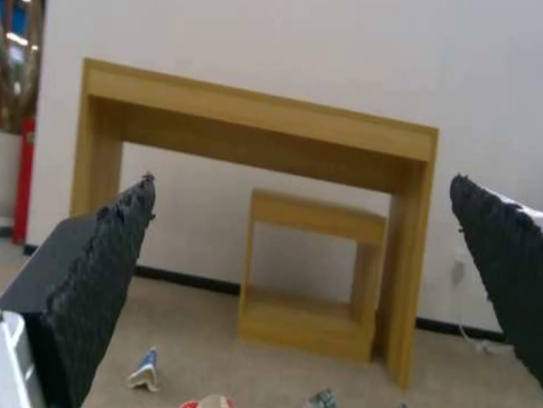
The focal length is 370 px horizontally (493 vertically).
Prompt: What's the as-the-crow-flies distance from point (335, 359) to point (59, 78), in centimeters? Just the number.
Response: 176.4

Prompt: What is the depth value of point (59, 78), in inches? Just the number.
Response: 76.3

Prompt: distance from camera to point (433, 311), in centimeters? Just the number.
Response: 205.3

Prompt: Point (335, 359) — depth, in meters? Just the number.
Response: 1.540

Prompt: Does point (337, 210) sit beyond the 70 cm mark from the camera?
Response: Yes.

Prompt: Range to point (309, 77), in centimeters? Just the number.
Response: 196.7

